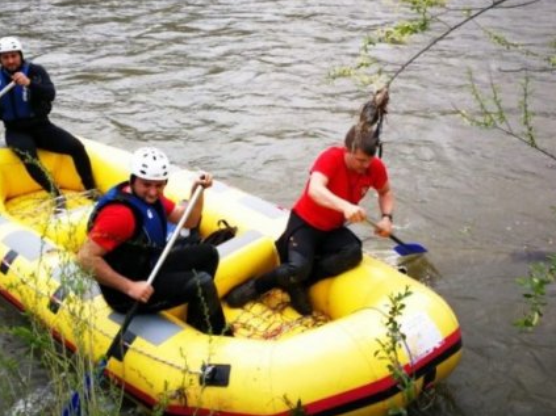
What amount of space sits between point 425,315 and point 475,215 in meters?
2.77

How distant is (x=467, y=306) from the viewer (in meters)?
4.82

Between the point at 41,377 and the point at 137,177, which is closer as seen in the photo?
the point at 137,177

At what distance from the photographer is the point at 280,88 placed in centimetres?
928

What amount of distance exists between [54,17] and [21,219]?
8919 mm

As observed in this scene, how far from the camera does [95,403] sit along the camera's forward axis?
2.41 meters

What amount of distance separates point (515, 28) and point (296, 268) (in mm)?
9083

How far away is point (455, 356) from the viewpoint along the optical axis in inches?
142

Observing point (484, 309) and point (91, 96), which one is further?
point (91, 96)

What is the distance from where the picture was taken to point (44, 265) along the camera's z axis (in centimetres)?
362

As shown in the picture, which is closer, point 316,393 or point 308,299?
point 316,393

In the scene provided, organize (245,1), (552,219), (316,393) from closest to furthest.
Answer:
(316,393) → (552,219) → (245,1)

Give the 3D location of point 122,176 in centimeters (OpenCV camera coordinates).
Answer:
(-128, -26, 558)

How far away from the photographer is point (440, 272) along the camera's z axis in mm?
5254

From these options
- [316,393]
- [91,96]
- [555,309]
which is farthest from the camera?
[91,96]

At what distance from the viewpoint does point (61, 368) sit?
13.3ft

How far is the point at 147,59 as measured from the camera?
413 inches

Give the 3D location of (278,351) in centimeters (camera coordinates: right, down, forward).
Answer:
(0, 70, 332)

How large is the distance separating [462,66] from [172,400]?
778cm

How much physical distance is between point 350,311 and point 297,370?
811mm

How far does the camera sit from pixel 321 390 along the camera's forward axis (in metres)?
3.20

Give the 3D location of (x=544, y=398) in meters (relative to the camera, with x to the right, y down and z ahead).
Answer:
(1.52, 1.09, 3.97)

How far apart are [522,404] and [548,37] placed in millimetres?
8447
